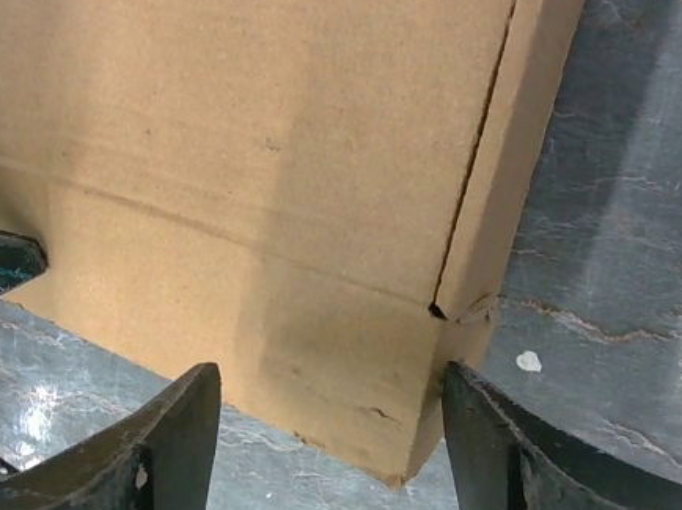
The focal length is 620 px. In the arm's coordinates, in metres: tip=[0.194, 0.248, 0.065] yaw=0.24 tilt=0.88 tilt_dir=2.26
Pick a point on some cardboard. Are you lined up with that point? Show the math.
Cardboard: at (263, 138)
Where the gripper would land if lowered vertically: (332, 378)
Error right in the image ~ -0.017 m
Error up in the image ~ 0.059 m
Image right, in the arm's axes = (cos(yaw), sin(yaw)) = (cos(0.24), sin(0.24)) = (0.971, 0.238)
Image up, in the arm's axes = (-sin(yaw), cos(yaw)) = (-0.238, 0.971)
Move = error right * image right + error up * image up = -0.017 * (0.971, 0.238) + 0.059 * (-0.238, 0.971) = (-0.031, 0.053) m
New position = tip + move = (0.194, 0.248) + (-0.031, 0.053) = (0.163, 0.301) m
Length of the move = sqrt((-0.031)**2 + 0.053**2) = 0.061 m
Lined up (within 0.02 m)? 0.061 >= 0.02, so no
